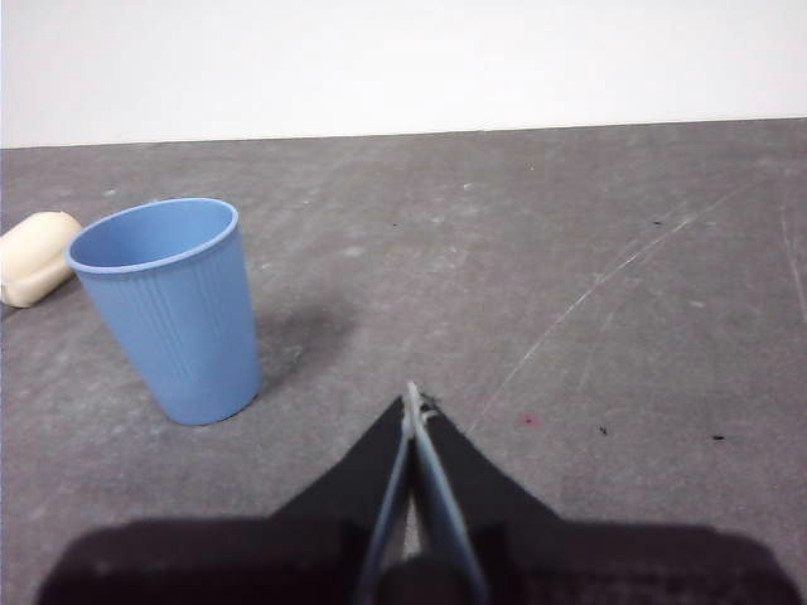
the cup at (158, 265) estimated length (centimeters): 12.3
